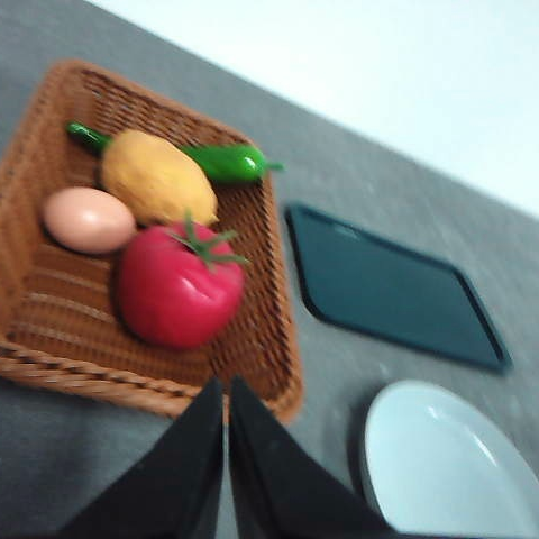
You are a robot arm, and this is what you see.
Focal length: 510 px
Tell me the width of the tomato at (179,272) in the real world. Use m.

0.075

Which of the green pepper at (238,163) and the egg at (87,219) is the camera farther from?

green pepper

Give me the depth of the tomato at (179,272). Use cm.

28.6

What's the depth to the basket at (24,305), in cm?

30.3

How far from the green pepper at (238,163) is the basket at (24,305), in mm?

203

